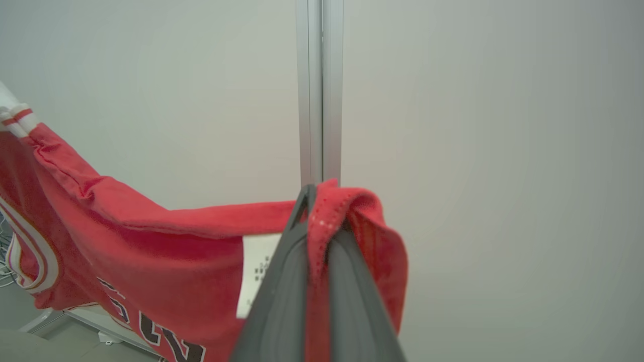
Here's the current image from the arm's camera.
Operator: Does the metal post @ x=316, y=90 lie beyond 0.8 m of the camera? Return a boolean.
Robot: False
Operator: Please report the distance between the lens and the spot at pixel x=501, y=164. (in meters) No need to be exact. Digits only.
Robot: 0.35
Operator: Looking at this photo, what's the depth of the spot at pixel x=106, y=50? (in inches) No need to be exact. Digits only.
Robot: 20
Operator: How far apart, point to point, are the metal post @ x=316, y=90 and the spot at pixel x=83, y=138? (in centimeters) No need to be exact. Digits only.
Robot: 59
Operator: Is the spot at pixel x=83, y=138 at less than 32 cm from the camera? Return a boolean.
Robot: False
